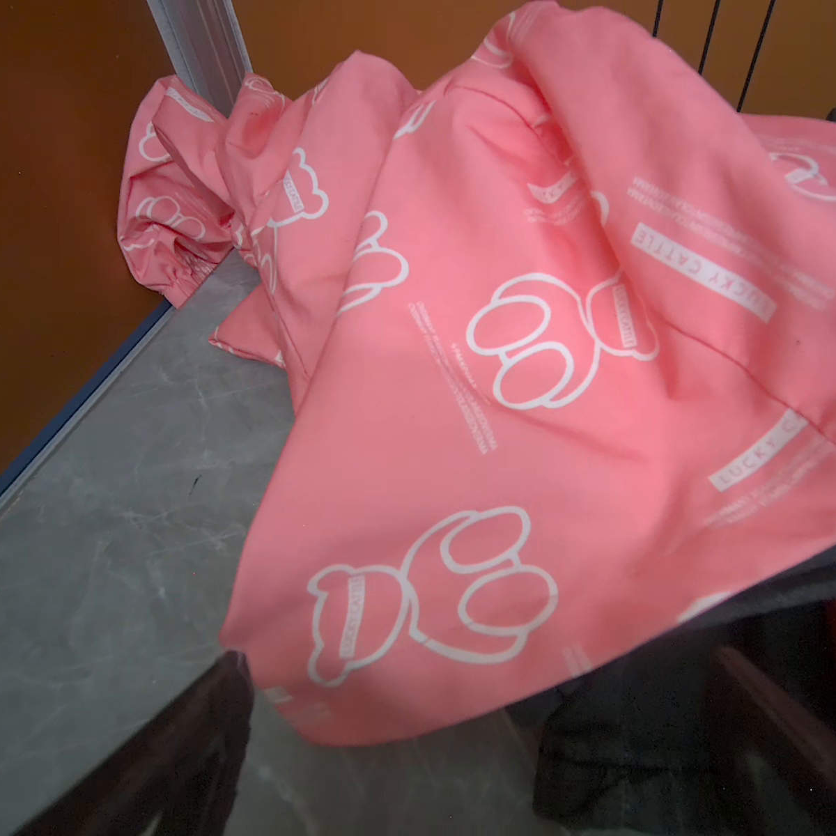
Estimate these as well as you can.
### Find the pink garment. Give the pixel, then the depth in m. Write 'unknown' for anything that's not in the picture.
(517, 326), 0.141 m

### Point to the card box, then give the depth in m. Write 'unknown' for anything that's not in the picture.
unknown

